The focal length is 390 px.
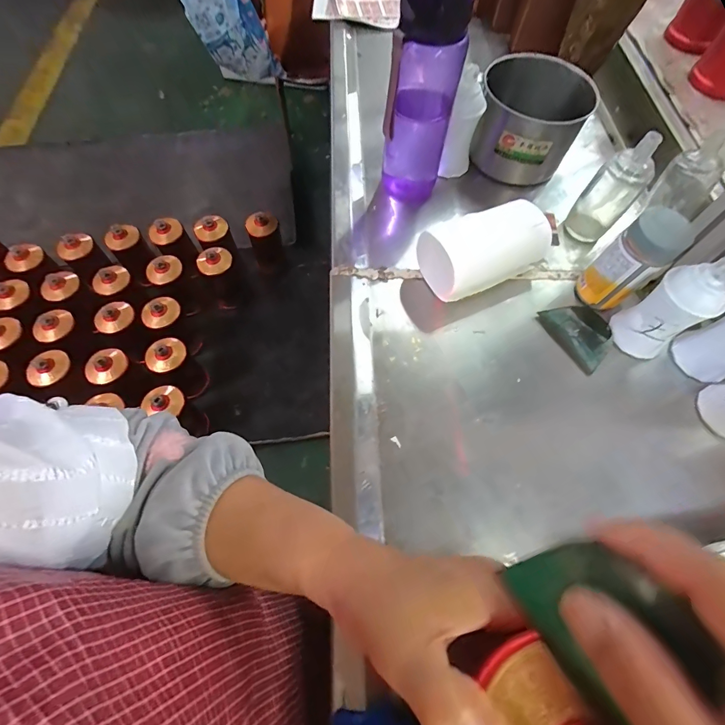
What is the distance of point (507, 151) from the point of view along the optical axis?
1.581 feet

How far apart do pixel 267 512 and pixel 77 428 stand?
13.2 centimetres

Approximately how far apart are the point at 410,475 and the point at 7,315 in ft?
3.547

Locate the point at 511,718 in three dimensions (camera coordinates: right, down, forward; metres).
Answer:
(0.057, 0.137, 0.148)

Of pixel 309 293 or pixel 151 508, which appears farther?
pixel 309 293

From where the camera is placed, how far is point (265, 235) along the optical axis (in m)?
1.011

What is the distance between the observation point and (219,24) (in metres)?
0.874

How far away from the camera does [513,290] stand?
464 millimetres

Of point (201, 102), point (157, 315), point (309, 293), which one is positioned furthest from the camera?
point (201, 102)

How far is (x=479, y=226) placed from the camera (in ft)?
1.356

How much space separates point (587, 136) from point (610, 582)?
2.119 feet

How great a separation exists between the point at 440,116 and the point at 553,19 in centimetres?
39.8

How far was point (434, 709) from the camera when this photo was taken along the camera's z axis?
14.3 cm

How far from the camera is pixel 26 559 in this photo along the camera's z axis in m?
0.191

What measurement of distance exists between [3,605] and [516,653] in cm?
20.7

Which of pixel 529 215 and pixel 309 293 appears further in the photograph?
pixel 309 293

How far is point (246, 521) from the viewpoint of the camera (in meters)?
0.243

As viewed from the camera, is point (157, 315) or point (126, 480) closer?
point (126, 480)

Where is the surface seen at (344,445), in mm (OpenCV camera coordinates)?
(-16, 76, 354)

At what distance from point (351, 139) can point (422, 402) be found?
38.1cm

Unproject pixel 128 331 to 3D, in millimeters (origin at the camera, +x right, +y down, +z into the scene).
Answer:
(-539, -72, 889)

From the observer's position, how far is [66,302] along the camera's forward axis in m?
0.911

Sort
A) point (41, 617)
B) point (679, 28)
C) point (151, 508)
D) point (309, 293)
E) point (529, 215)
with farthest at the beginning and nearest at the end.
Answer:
point (309, 293) > point (679, 28) > point (529, 215) > point (151, 508) > point (41, 617)
